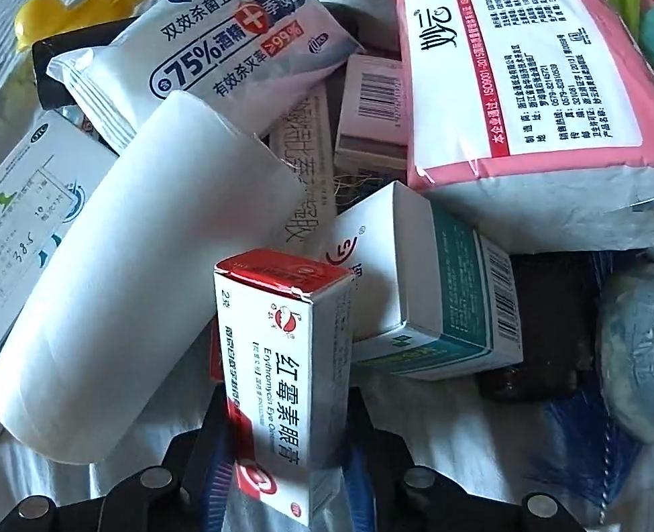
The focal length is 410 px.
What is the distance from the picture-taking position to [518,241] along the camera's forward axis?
0.116 metres

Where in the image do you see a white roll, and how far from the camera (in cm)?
[136,289], 8.5 cm

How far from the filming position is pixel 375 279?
0.287 ft

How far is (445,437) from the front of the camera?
12.6 cm

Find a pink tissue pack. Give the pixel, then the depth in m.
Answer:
(530, 67), 0.090 m

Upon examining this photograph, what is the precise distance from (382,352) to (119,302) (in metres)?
0.061

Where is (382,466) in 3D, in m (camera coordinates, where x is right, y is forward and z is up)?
(0.013, 0.084, -0.044)

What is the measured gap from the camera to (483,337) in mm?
98

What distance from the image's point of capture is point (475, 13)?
0.338 feet

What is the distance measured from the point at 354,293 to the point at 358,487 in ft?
0.141

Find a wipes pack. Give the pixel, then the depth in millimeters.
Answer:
(223, 40), 122 millimeters

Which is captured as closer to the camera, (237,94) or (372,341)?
(372,341)

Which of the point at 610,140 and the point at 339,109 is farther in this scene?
the point at 339,109

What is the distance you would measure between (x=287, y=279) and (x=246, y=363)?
0.076 feet

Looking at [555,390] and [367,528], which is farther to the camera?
[555,390]

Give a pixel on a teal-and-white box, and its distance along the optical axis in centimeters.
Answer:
(430,289), 8.9 centimeters

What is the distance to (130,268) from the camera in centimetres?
8.3

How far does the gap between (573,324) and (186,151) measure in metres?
0.125

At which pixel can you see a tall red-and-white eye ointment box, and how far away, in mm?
(289, 356), 82 mm

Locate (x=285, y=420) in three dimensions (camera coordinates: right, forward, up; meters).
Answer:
(-0.009, 0.089, -0.035)

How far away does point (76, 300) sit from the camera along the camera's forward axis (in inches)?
3.21

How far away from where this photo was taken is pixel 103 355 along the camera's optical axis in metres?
0.084
